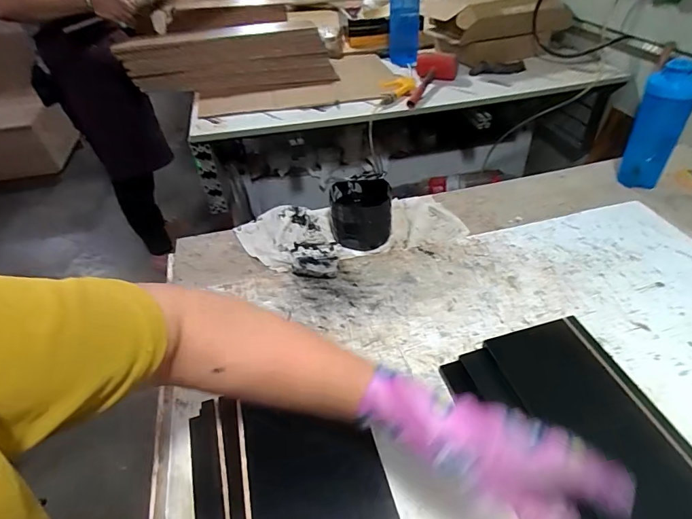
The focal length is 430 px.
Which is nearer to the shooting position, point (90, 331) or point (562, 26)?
point (90, 331)

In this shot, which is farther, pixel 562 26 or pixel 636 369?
pixel 562 26

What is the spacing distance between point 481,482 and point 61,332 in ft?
0.886

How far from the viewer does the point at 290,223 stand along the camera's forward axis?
77.9cm

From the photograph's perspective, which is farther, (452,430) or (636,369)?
(636,369)

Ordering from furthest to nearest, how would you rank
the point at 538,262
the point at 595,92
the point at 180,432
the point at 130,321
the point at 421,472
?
1. the point at 595,92
2. the point at 538,262
3. the point at 180,432
4. the point at 421,472
5. the point at 130,321

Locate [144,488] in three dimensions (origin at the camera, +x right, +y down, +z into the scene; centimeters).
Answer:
(-65.0, 74.5, 142.8)

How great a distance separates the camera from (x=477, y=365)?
1.681ft

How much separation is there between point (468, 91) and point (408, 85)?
7.77 inches

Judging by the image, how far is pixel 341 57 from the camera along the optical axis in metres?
1.752

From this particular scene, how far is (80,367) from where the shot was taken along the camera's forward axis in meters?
0.237

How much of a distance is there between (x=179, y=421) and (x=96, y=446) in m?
1.190

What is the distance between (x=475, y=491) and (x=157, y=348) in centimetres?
23.3

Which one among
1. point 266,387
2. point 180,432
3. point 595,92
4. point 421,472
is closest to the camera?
point 266,387

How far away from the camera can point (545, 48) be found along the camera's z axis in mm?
1572

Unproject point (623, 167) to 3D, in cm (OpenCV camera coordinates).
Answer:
(55.3, -18.3, 81.8)

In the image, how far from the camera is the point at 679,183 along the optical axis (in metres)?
0.816

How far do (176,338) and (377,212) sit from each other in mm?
417

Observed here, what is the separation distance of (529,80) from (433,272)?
102.0 centimetres

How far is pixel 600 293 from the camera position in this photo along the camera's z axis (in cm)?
61.2

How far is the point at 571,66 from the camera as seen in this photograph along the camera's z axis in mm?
1433

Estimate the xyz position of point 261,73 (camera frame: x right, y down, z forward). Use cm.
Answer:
(-30.2, -67.9, 157.2)

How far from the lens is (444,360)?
538mm
